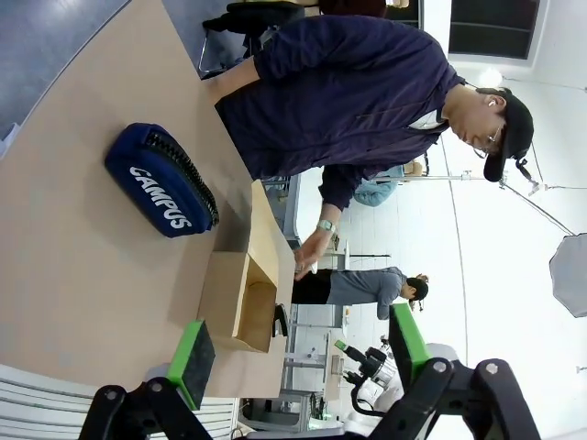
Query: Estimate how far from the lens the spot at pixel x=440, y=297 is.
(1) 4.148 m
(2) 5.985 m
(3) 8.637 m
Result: (1)
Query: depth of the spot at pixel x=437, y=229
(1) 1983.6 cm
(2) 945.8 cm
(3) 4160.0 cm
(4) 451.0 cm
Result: (4)
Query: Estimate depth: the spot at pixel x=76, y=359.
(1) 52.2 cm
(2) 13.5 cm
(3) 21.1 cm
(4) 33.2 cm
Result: (4)
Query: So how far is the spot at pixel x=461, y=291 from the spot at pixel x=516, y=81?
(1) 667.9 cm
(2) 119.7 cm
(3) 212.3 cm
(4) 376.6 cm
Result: (4)
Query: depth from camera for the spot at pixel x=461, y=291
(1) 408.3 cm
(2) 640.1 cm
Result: (1)
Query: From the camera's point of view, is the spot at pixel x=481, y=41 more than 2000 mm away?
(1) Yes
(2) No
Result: (1)
